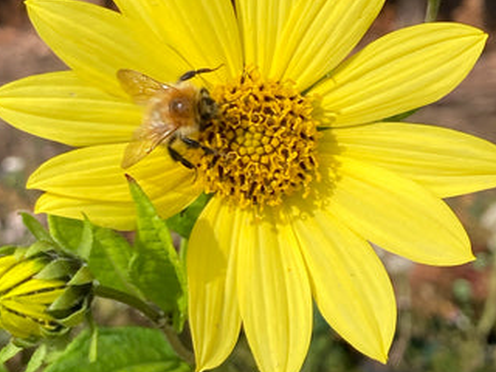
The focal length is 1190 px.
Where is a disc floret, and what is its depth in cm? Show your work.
Pixel: (259, 141)
Endpoints: (248, 206), (268, 79)
Size in the image = √((268 − 248)² + (206 − 79)²) = 129 px
Physical size ≈ 1.9 cm
Distance = focal length × physical size / size in the image = 1190 × 1.9 / 129 = 17.5 cm
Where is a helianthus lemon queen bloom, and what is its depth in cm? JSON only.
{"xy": [262, 126], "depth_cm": 17.6}
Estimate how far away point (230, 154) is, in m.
0.177
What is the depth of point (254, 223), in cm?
17.4
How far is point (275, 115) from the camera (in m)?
0.175
